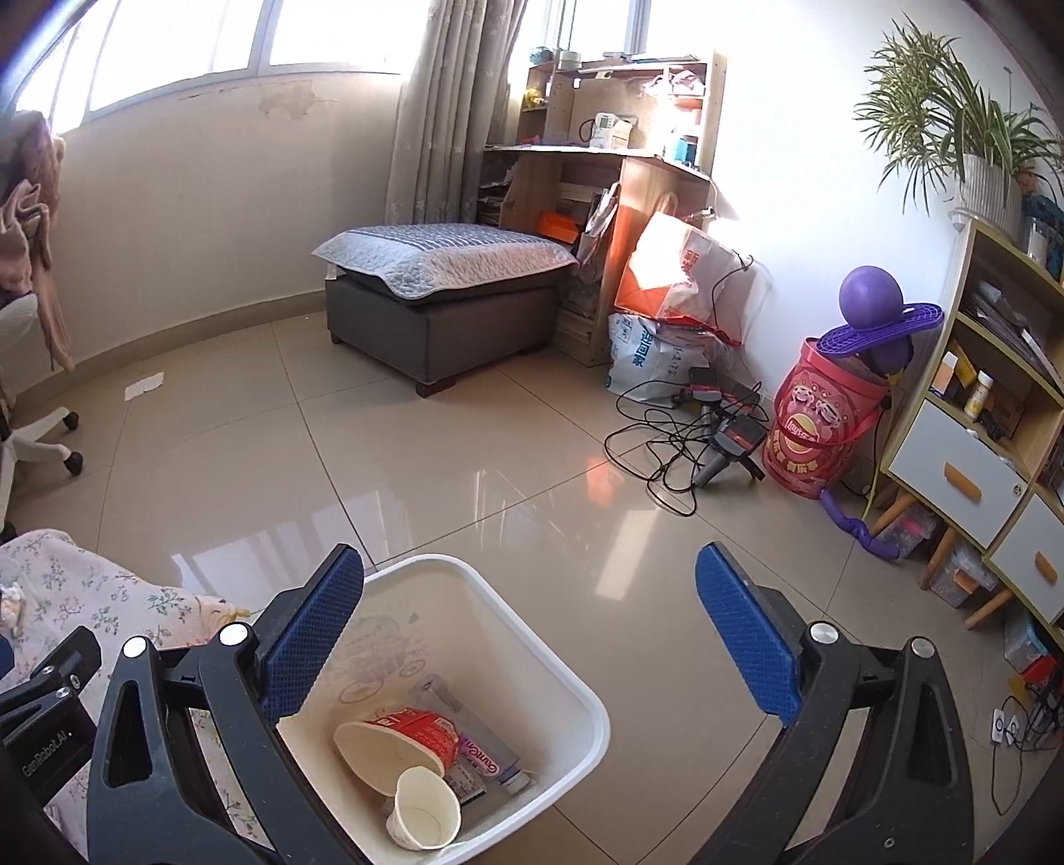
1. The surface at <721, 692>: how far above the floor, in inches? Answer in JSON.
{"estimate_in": 0.0}
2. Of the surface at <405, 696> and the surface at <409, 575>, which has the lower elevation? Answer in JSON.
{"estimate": "surface at <405, 696>"}
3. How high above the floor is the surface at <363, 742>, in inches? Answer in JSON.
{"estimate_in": 4.7}
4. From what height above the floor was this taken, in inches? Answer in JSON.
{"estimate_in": 21.6}
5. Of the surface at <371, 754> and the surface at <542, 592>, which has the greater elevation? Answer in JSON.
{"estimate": "surface at <371, 754>"}
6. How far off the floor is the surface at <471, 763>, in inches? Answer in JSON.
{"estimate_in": 2.0}
